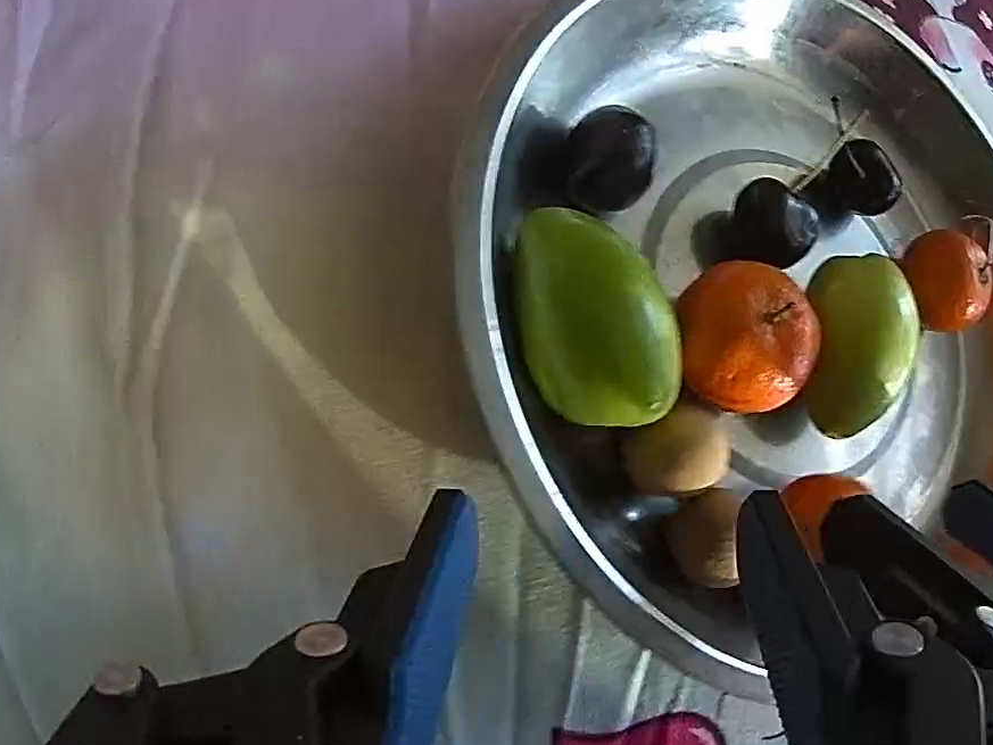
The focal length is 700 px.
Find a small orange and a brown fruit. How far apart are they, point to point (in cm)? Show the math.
Small orange: pixel (747, 321), depth ≈ 17.0 cm
Brown fruit: pixel (703, 531), depth ≈ 16.6 cm
Gap across the image ≈ 5.3 cm
Depth gap = 17.0 − 16.6 = 0.4 cm
Distance = √(gap across the image² + depth gap²) = √(5.3² + 0.4²) = 5.3 cm
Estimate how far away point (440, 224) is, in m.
0.17
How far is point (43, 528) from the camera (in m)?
0.12
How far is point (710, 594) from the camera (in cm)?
17.2
